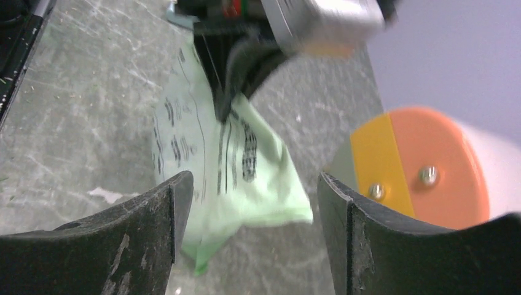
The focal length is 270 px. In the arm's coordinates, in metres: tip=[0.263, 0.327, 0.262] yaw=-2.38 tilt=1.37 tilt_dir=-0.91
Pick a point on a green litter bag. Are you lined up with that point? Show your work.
Green litter bag: at (248, 190)
Spot straight below the gripper: (223, 201)
Gap right in the image ≈ 0.013 m
Gap up in the image ≈ 0.006 m
Image right, in the arm's axes = (cos(yaw), sin(yaw)) = (cos(-2.38), sin(-2.38)) = (-0.724, -0.690)
Image up, in the arm's axes = (-sin(yaw), cos(yaw)) = (0.690, -0.724)
Move = gap right × image right + gap up × image up = 0.013 × (-0.724, -0.690) + 0.006 × (0.690, -0.724) = (-0.005, -0.013) m
Target = tip + move = (0.263, 0.327) + (-0.005, -0.013) = (0.258, 0.314) m
Length of the move = √((-0.005)² + (-0.013)²) = 0.014 m
Lined up (within 0.02 m)? 0.014 < 0.02, so yes
